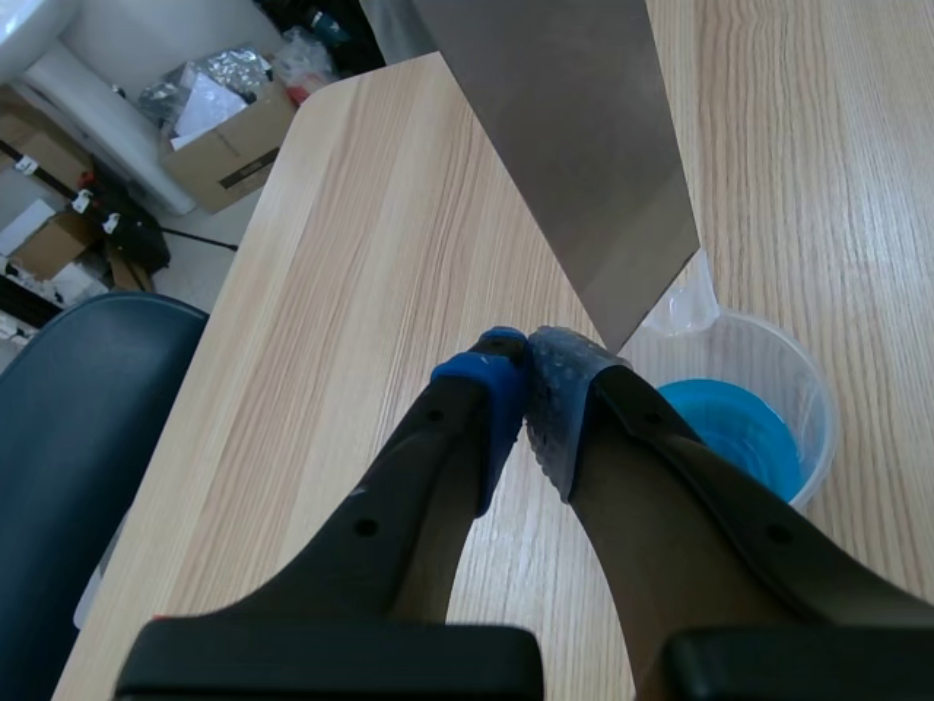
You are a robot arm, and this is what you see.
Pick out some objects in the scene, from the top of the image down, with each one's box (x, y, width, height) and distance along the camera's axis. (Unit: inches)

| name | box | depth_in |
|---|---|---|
| metal blade | [416, 0, 283, 352] | 4.3 |
| clear plastic bag | [273, 26, 64, 79] | 74.1 |
| clear plastic bag | [139, 45, 132, 84] | 74.6 |
| cardboard box | [161, 82, 134, 130] | 74.8 |
| cardboard box | [0, 86, 92, 104] | 71.6 |
| cardboard box | [10, 212, 92, 68] | 69.2 |
| clear plastic cup | [620, 251, 218, 259] | 9.8 |
| dark blue chair | [0, 294, 207, 407] | 18.3 |

